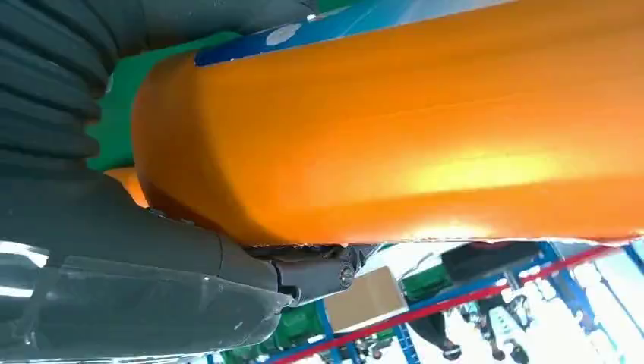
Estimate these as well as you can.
Is the surface at [380, 308] nearer the camera than the surface at [578, 262], or is it the reverse?
Answer: surface at [380, 308]
Quick sanity check: the surface at [376, 315] more than 40 cm out from the camera?
Answer: yes
Estimate the distance that separates the surface at [376, 315] and the surface at [578, 262]. Answer in cm. No need to be exact. Just the number.
Answer: 166
